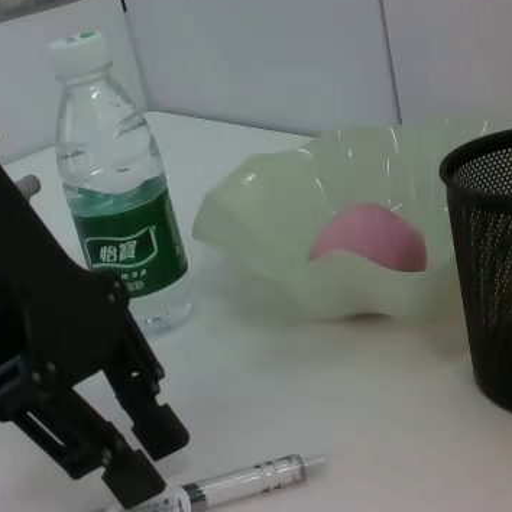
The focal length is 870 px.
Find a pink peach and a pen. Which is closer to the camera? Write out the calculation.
Pink peach: at (369, 236), depth ≈ 46.8 cm
Pen: at (250, 482), depth ≈ 37.2 cm
Compare the depths: 37.2 < 46.8
Closer to the camera: pen
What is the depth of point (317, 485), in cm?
36.3
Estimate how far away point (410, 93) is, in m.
0.676
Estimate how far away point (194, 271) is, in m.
0.586
